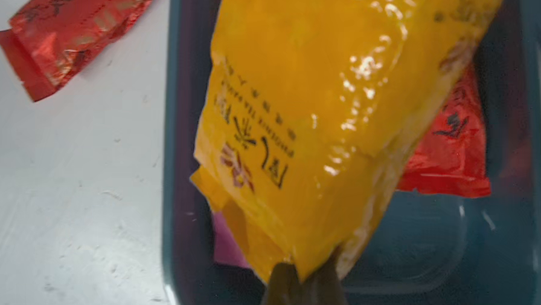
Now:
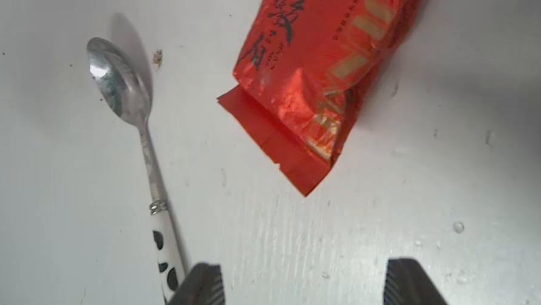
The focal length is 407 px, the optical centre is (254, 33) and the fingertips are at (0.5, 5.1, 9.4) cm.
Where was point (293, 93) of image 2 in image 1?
[46, 45]
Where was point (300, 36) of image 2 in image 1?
[62, 14]
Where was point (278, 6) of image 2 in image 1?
out of view
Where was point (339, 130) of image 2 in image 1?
[67, 72]
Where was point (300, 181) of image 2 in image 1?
[33, 93]
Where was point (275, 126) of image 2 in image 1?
[27, 59]
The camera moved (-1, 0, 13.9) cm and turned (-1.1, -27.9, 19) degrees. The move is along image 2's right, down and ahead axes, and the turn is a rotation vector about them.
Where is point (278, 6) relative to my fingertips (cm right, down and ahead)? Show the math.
Same point in image 1: out of view, so can't triangulate
Estimated depth ~ 14.6 cm
Right of the camera = (x - centre x) * depth / focal length = (278 - 254) * 14.6 / 407 = 0.9 cm
Down from the camera = (y - centre y) * depth / focal length = (6 - 33) * 14.6 / 407 = -1.0 cm
Offset = (right, down, depth) - fingertips = (0.9, -1.0, 14.6) - (0.5, 5.1, 9.4) = (0.4, -6.1, 5.2) cm
Would closing now pinch that exact spot? no
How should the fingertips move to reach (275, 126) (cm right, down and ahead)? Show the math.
Same point in image 1: (27, 59)
Lens distortion: small, but non-square pixels can throw off triangulation
Estimated depth ~ 14.8 cm
Right of the camera ~ 0.7 cm
Down from the camera ~ 3.1 cm
Offset = (right, down, depth) - fingertips = (0.7, 3.1, 14.8) - (0.5, 5.1, 9.4) = (0.2, -2.0, 5.4) cm
Would closing now pinch that exact spot? no
